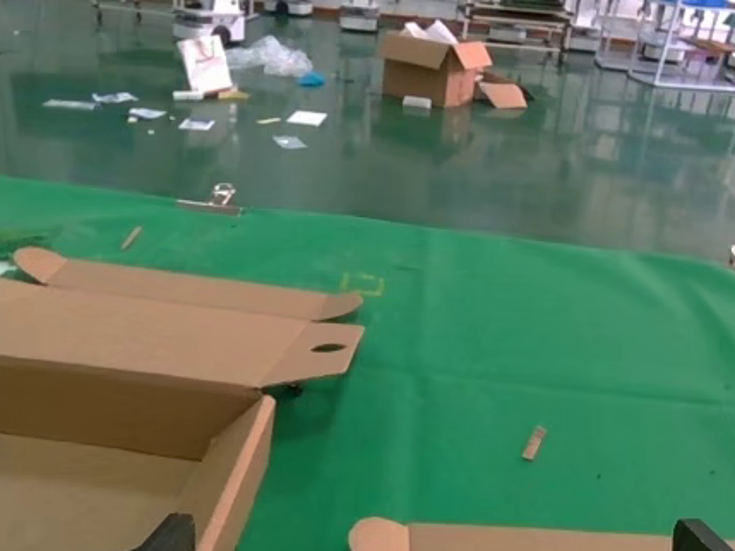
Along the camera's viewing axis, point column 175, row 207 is 0.740 metres out.
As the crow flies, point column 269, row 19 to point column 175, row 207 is 5.521 metres.
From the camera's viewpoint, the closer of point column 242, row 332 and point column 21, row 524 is point column 21, row 524.
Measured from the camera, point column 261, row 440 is 0.365 metres away.
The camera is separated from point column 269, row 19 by 5.782 metres.
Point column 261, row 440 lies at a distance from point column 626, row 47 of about 5.511 metres.
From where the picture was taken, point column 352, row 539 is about 0.356 metres away.
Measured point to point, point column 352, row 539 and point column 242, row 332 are 0.187 metres apart.
